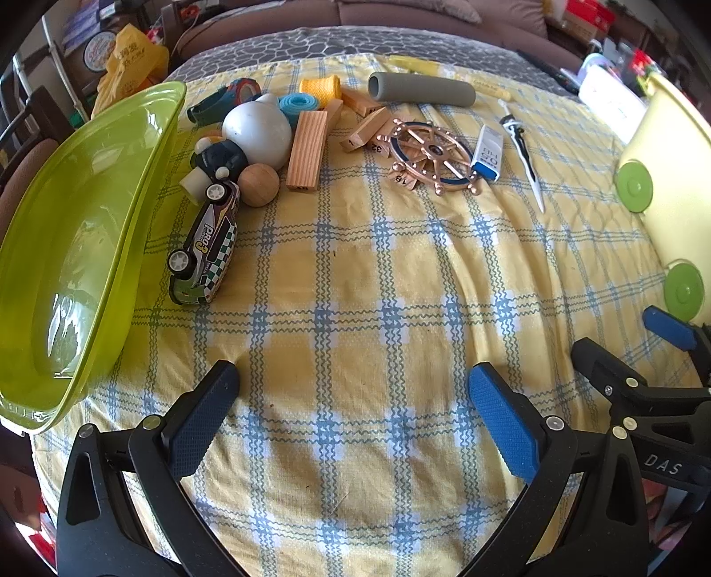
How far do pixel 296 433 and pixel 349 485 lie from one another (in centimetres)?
3.1

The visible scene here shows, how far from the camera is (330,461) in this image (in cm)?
9.3

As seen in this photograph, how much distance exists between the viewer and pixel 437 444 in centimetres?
9.4

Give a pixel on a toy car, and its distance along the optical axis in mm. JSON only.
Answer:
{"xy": [205, 249], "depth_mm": 108}

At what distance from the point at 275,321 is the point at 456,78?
306 mm

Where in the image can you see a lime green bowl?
(67, 249)

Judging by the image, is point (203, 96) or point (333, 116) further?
point (203, 96)

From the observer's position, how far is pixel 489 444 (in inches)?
3.65

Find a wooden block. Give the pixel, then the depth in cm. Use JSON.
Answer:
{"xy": [307, 149], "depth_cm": 14.1}

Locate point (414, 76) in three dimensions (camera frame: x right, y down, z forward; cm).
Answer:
(5.1, -17.4, 17.4)

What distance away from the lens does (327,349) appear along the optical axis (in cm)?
11.2

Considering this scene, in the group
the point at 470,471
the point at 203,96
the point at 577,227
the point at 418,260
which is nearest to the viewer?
the point at 470,471

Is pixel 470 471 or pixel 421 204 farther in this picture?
pixel 421 204

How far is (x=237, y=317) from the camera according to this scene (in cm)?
11.7

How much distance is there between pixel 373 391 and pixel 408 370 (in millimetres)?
17

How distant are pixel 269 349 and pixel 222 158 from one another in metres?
0.101

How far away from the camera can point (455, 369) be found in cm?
10.7

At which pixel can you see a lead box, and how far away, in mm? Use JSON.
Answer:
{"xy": [487, 152], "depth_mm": 157}

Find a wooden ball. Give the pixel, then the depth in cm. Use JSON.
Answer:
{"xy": [258, 183], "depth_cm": 13.0}

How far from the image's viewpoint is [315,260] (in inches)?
5.07

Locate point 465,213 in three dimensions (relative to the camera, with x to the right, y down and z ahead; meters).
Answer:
(0.063, -0.041, 0.143)

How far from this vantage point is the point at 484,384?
93mm
